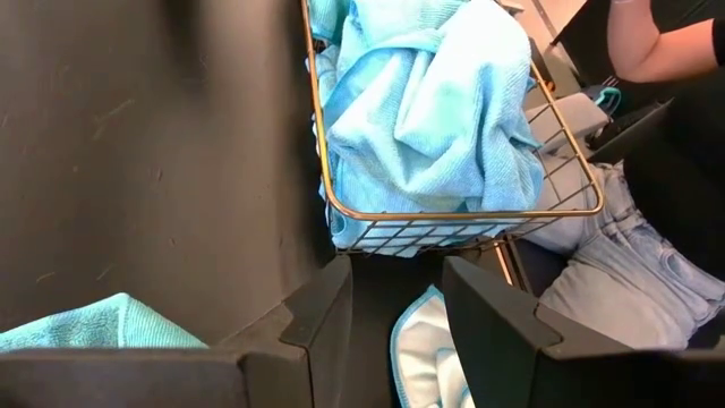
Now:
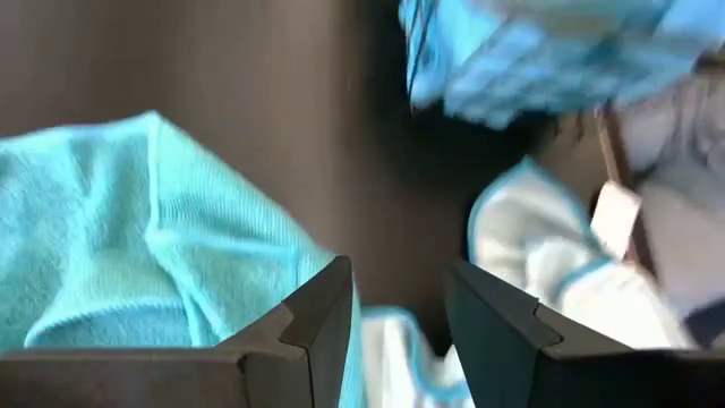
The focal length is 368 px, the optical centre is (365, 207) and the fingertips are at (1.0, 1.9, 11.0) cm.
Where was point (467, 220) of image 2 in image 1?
[391, 340]
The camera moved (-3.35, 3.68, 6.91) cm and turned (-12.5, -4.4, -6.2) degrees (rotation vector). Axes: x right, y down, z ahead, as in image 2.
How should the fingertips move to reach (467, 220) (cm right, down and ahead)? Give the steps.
Same point in image 1: (391, 340)
Lens distortion: small
Corrected for the turn = (391, 340) rotated by (12.5, 4.4, 6.2) degrees = (408, 259)
Disparity in x = 408 - 467 = -59 px
Pixels from centre = 408 - 365 = 43 px
Depth = (focal length · move right - pixels from centre · move ahead) / disparity = (368 · (-3.35) - 43 · 6.91) / (-59) = (-1232.8 - 297.13) / (-59) = -1529.93 / (-59) = 25.9 cm
Right of the camera = (x - centre x) · depth / focal length = (467 - 365) · 25.9 / 368 = 7.2 cm
Down from the camera = (y - centre y) · depth / focal length = (220 - 207) · 25.9 / 368 = 0.9 cm
From the fingertips = (right, down, depth) - fingertips = (7.2, 0.9, 25.9) - (1.0, 1.9, 11.0) = (6.2, -1.0, 14.9) cm
Would closing now pinch that exact spot? no
